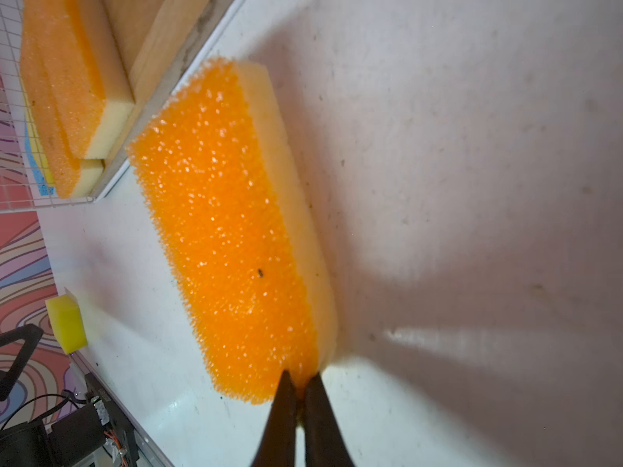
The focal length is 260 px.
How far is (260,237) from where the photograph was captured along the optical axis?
0.080 m

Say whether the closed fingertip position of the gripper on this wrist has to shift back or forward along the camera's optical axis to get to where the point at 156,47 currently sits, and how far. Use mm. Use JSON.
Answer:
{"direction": "forward", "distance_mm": 29}

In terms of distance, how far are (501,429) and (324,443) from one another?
5.6cm

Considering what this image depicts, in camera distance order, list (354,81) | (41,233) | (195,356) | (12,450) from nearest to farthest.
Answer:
(354,81)
(195,356)
(12,450)
(41,233)

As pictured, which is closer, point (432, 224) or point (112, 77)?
point (432, 224)

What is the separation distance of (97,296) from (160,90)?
32.0 centimetres

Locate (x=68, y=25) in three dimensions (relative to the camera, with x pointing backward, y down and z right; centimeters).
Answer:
(-13.4, -10.6, -13.1)

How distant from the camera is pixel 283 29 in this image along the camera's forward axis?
94 millimetres

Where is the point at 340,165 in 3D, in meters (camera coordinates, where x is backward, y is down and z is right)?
(-0.092, -0.022, 0.010)

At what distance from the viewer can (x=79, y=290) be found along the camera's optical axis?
0.390m

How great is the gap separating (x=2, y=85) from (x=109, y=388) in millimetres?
606

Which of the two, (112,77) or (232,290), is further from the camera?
(112,77)

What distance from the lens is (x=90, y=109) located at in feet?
0.469

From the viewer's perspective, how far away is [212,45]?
0.118m

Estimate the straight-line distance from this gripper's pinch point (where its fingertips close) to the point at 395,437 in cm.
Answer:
4.5

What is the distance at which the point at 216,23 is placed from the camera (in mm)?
108

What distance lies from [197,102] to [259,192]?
0.032m

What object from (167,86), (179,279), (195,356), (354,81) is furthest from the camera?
(195,356)

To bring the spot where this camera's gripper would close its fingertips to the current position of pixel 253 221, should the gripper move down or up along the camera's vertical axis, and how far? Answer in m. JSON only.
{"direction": "up", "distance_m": 0.054}

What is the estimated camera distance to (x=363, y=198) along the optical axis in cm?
9.0

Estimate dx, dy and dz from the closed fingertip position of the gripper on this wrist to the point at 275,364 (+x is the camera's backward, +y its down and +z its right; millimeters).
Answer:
(4, -8, -6)

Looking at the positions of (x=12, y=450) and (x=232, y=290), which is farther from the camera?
(x=12, y=450)

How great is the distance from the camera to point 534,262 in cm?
6.8

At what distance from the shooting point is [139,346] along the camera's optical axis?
0.859ft

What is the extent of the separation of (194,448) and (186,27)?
11.38 inches

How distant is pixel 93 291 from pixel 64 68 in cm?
28.9

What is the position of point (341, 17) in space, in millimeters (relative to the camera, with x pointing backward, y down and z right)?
(-82, -63, 9)
